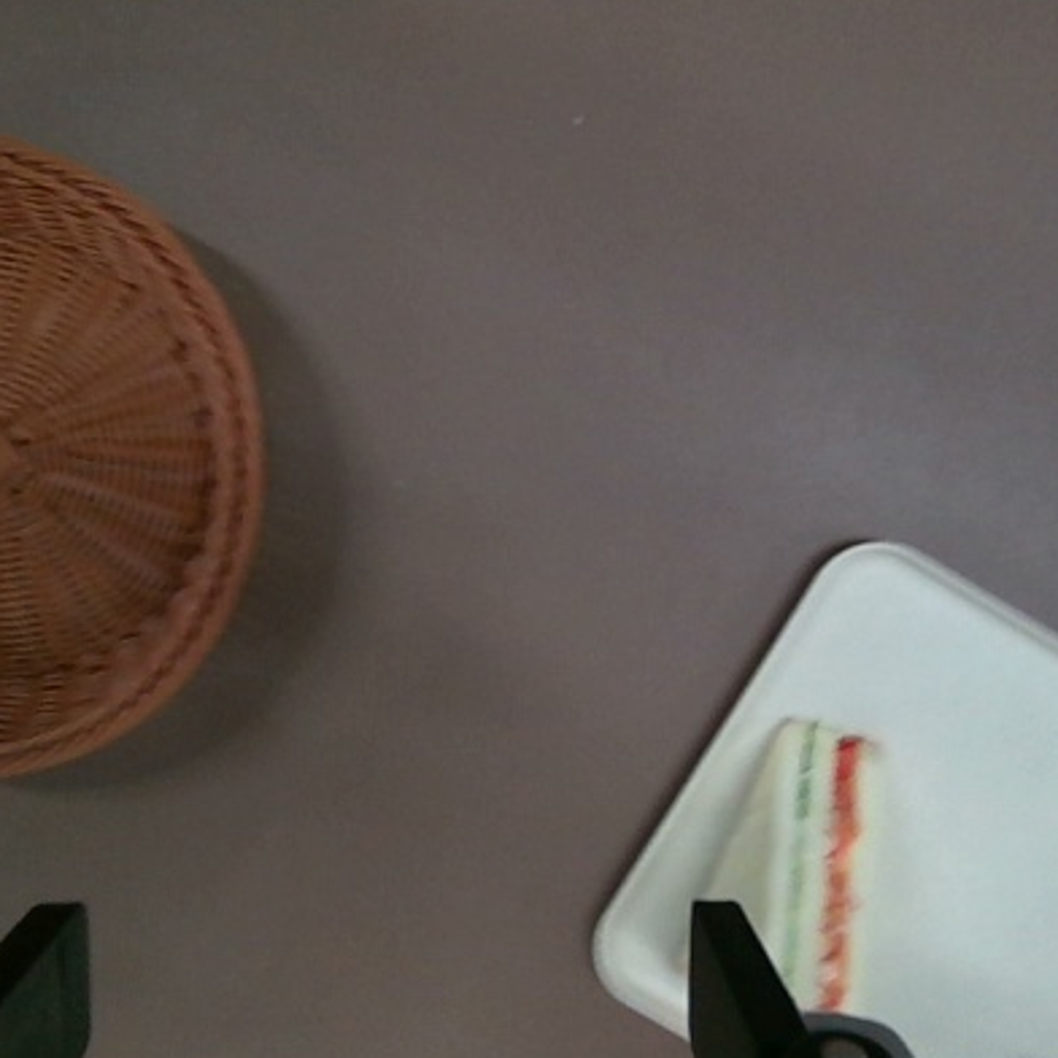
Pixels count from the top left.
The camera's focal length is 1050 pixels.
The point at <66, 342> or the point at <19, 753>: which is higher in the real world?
The point at <19, 753>
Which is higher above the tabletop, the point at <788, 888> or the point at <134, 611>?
The point at <788, 888>
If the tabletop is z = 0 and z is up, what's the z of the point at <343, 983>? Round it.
0 inches
